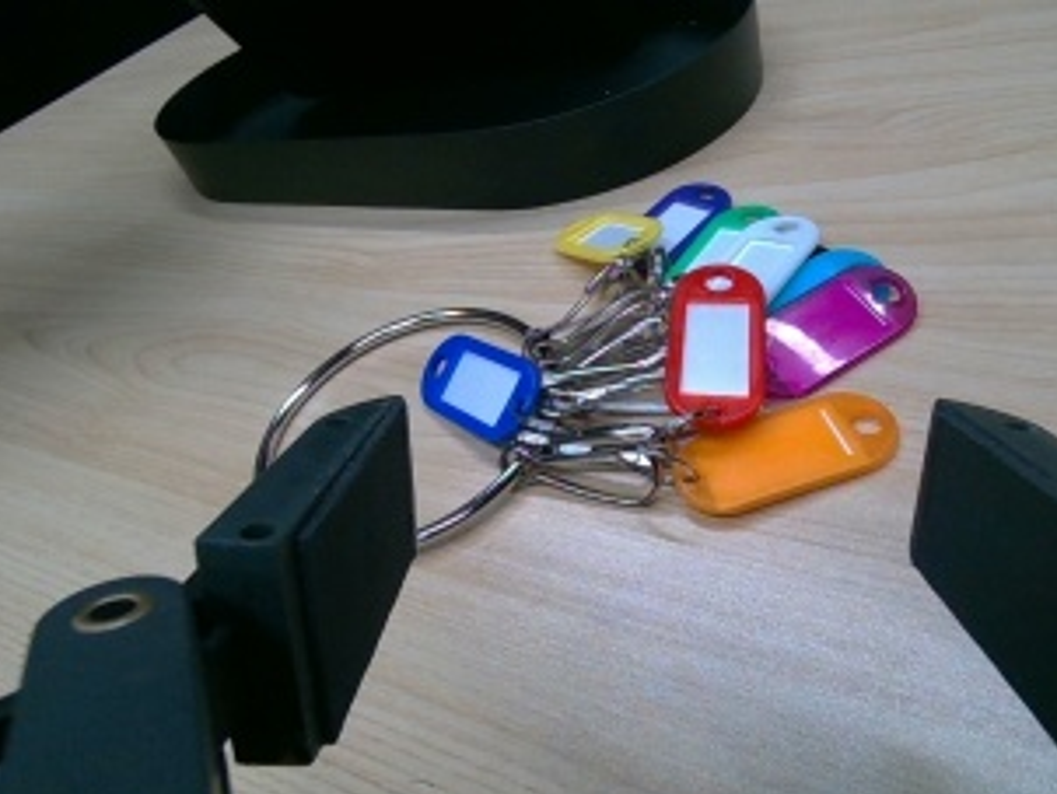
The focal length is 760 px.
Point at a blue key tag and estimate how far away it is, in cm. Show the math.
Location: (481, 379)
Edges: (462, 423), (500, 348)
Apparent size = √((500 − 462)² + (423 − 348)²) = 84 px
Actual size ≈ 2.1 cm
Distance from the camera = focal length × actual size / apparent size = 760 × 2.1 / 84 = 19.0 cm
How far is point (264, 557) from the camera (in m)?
0.067
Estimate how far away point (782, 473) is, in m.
0.152
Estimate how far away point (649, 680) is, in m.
0.134
